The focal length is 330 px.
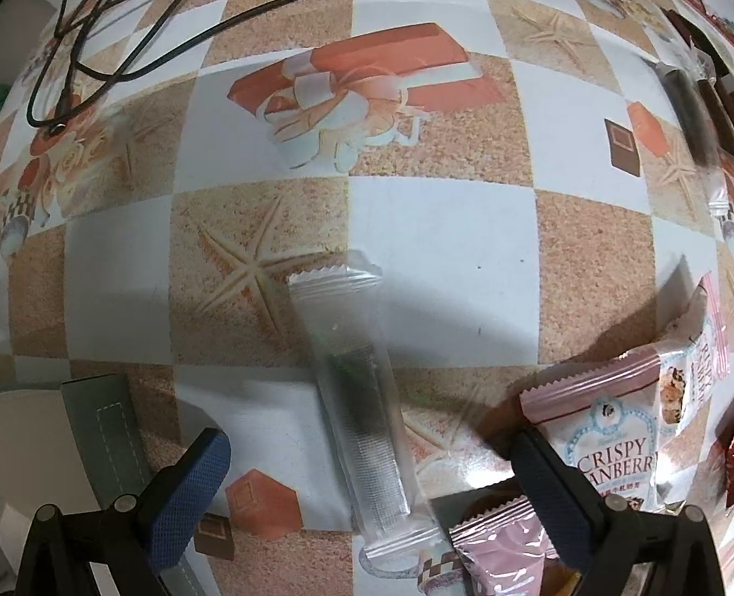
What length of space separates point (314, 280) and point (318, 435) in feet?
0.171

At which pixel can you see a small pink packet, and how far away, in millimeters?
(502, 563), 89 millimeters

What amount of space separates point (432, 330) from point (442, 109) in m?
0.083

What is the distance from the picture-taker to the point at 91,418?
78mm

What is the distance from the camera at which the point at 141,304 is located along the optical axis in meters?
0.108

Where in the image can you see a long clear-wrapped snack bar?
(361, 400)

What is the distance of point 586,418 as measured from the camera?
0.307 ft

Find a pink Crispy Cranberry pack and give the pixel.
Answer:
[627,432]

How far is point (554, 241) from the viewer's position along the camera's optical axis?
10.8 cm

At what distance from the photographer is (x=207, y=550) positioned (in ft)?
0.338

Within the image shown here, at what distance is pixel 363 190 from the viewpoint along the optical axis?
4.28 inches

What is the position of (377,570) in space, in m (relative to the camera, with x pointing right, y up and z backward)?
(0.004, -0.111, -0.103)

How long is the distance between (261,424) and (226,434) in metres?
0.015

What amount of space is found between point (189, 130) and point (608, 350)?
189 millimetres

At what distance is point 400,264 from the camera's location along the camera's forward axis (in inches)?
4.24

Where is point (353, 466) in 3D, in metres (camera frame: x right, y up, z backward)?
(-0.005, -0.058, -0.105)

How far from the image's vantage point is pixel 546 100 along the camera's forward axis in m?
0.110
